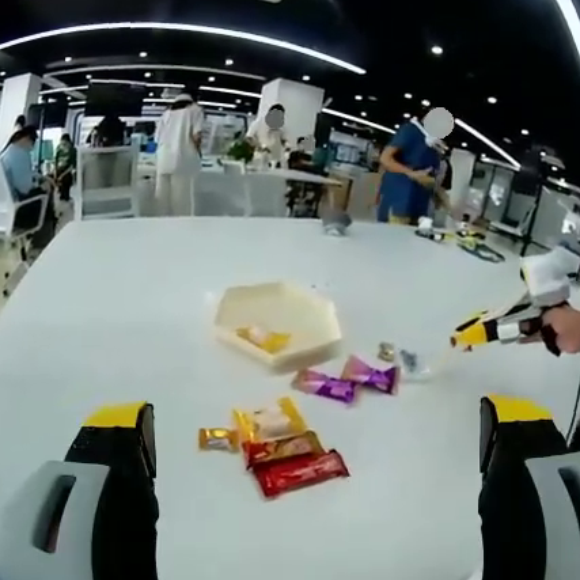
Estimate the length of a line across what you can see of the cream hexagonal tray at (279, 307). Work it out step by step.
Real span ≈ 19.8 cm
Edge pixels: (215, 326), (340, 326)
Span in the image = 340 − 215 = 125 px
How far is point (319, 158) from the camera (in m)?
4.027
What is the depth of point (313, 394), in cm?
35.3
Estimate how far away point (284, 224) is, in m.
1.079
